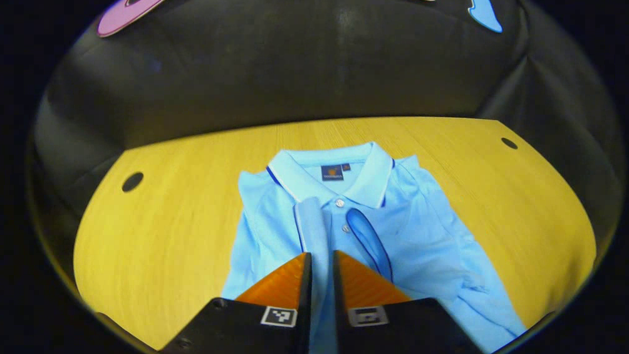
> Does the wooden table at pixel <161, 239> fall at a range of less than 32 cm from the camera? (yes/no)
yes
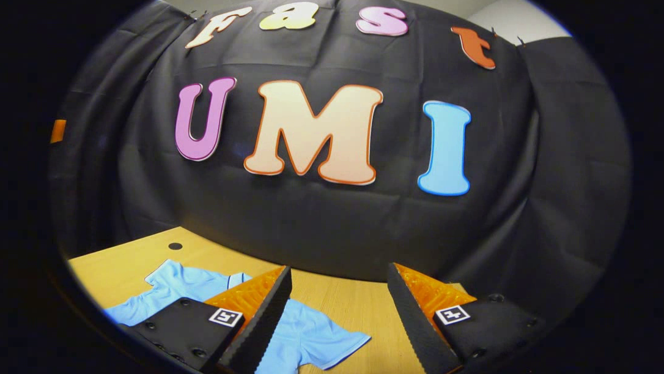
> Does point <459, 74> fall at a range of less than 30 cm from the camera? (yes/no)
no
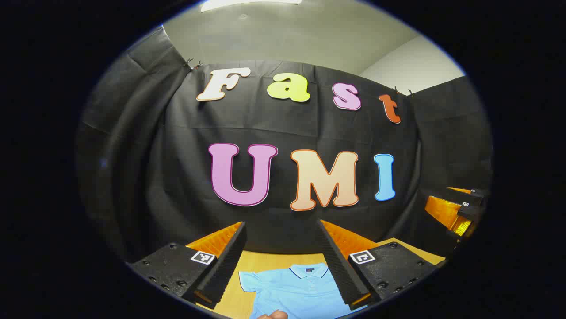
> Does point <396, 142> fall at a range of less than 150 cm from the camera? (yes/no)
yes
